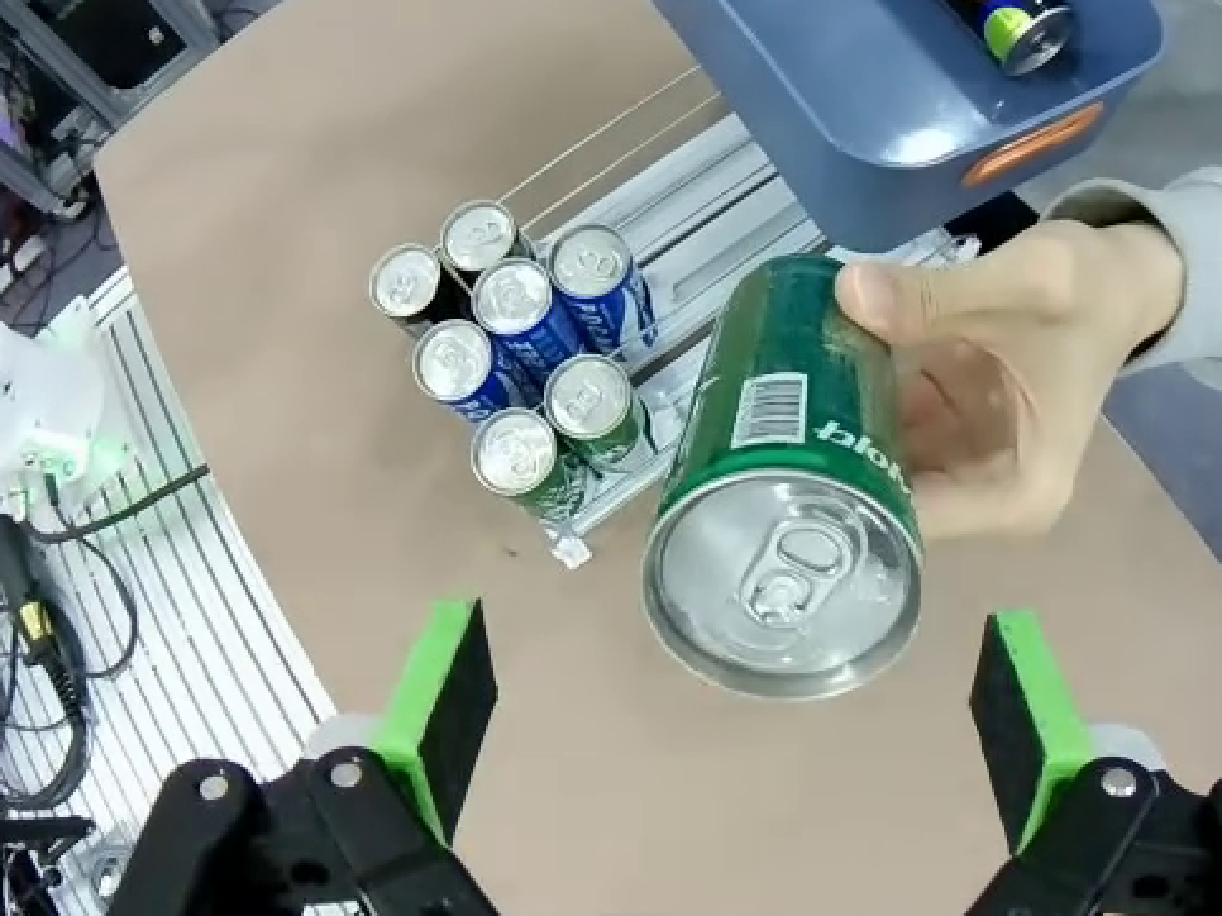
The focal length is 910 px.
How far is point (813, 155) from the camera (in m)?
0.405
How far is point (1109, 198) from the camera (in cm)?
30.8
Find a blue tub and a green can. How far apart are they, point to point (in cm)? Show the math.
Blue tub: at (866, 92), depth ≈ 47.7 cm
Green can: at (519, 459), depth ≈ 51.9 cm
Difference across the image ≈ 28.3 cm
Depth difference = 51.9 - 47.7 = 4.2 cm
Straight-line distance = √(difference across the image² + depth difference²) = √(28.3² + 4.2²) = 28.6 cm
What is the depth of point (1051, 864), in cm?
7.9
